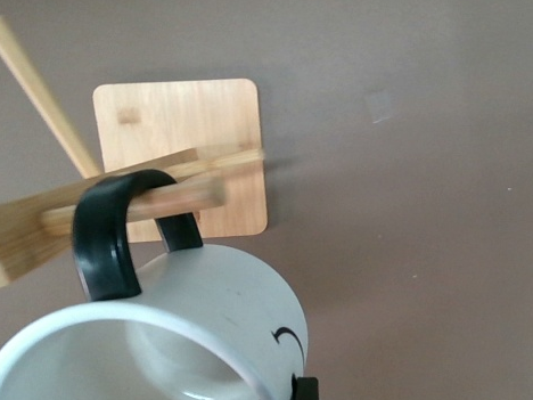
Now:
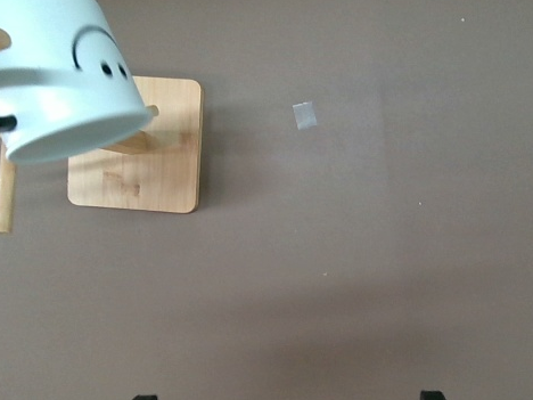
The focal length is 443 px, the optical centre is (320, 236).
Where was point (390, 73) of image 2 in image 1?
[471, 46]
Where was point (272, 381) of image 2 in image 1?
[369, 390]
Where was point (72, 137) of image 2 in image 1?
moved
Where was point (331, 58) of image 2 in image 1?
[405, 34]
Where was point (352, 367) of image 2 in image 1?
[449, 364]
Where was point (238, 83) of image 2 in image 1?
[299, 76]
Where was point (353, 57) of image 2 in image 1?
[429, 31]
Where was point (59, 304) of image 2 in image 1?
hidden
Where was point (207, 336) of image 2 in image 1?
hidden
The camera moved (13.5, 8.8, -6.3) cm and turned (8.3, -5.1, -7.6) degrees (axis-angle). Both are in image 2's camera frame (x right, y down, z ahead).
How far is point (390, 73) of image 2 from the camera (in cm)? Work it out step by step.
Same point in image 1: (471, 46)
Lens distortion: small
Without the rotation = (471, 46) rotated by (-8.3, 5.1, 7.6) degrees = (528, 136)
Disparity in x = 528 − 390 = 138 px
Pixels from centre = 528 − 320 = 208 px
Depth = (focal length × move right − pixels from centre × move ahead) ÷ disparity = (443 × 13.5 − 208 × (-6.3)) ÷ 138 = (5980.5 − (-1310.4)) ÷ 138 = 7290.9 ÷ 138 = 52.8 cm
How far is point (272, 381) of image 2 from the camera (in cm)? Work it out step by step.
Same point in image 1: (369, 390)
Lens distortion: small
Without the rotation = (369, 390) rotated by (-8.3, 5.1, 7.6) degrees = (387, 477)
Disparity in x = 387 − 272 = 115 px
Pixels from centre = 387 − 320 = 67 px
Depth = (focal length × move right − pixels from centre × move ahead) ÷ disparity = (443 × 13.5 − 67 × (-6.3)) ÷ 115 = (5980.5 − (-422.1)) ÷ 115 = 6402.6 ÷ 115 = 55.7 cm
